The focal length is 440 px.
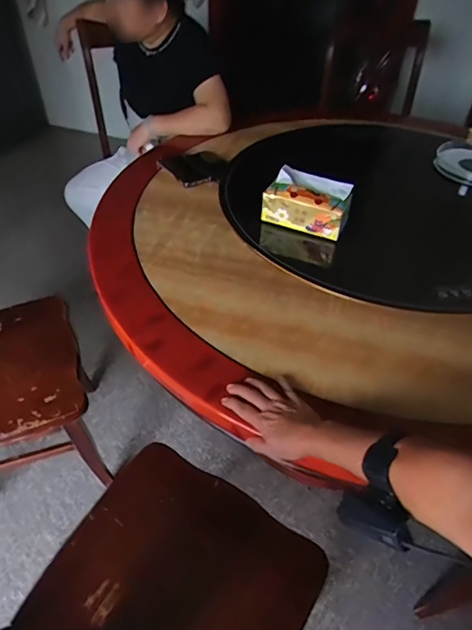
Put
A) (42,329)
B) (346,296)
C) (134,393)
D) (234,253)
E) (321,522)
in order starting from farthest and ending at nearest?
(134,393) → (321,522) → (42,329) → (234,253) → (346,296)

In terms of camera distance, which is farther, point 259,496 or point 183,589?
point 259,496

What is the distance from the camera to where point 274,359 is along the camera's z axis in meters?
0.685

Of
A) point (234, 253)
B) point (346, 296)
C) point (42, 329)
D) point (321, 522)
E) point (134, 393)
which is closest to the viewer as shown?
point (346, 296)

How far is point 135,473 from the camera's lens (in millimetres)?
936

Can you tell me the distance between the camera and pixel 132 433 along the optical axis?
144.1cm

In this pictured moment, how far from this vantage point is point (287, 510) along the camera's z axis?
4.080ft

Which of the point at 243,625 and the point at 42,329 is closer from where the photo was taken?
the point at 243,625

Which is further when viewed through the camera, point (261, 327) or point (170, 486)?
point (170, 486)

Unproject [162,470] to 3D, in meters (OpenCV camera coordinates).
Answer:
(-0.158, 0.333, 0.936)

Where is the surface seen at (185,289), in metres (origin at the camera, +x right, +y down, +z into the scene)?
(-0.090, -0.046, 0.786)

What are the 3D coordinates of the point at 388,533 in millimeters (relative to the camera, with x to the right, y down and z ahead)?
(140, 200, 401)

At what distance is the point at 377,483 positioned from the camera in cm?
43.6

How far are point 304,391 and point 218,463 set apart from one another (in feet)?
2.657

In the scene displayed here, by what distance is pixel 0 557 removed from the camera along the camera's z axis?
116.5cm

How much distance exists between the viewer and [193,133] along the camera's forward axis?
1279mm

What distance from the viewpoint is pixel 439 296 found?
0.740 m

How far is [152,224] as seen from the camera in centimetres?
95.6

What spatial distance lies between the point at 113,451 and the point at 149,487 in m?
0.515

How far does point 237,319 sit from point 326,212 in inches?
10.32

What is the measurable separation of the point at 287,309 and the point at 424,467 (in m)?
0.408

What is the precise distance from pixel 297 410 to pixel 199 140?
91.2cm

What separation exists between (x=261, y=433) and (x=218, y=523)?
422 millimetres
